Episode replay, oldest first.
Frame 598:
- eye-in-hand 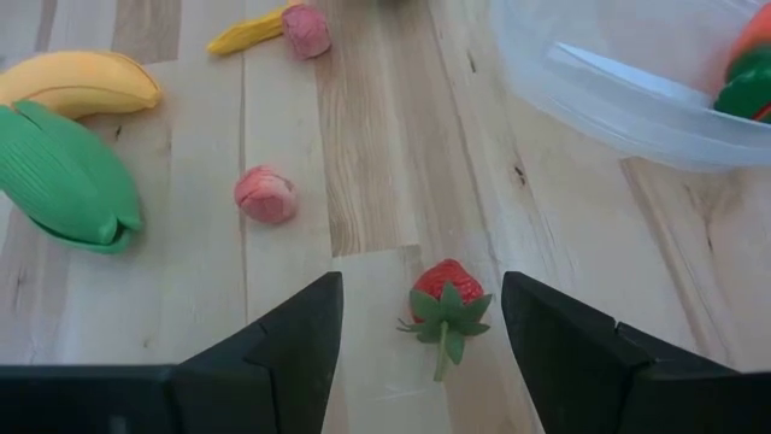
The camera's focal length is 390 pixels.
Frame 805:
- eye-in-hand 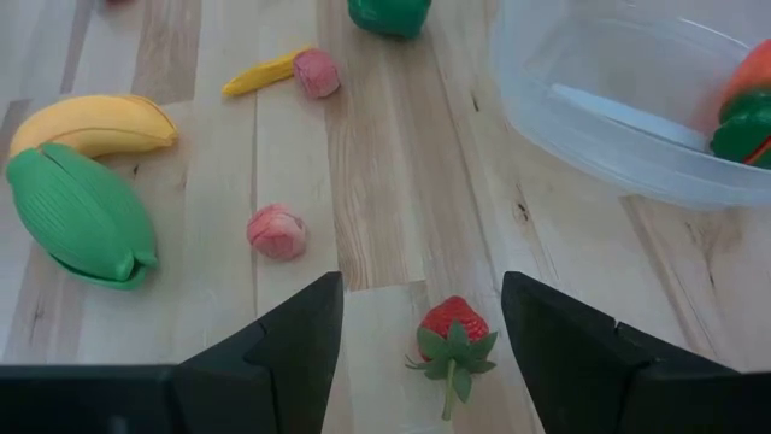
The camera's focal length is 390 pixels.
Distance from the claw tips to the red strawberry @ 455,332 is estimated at 0.063 metres.
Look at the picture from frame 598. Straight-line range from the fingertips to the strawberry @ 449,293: 0.053 metres.
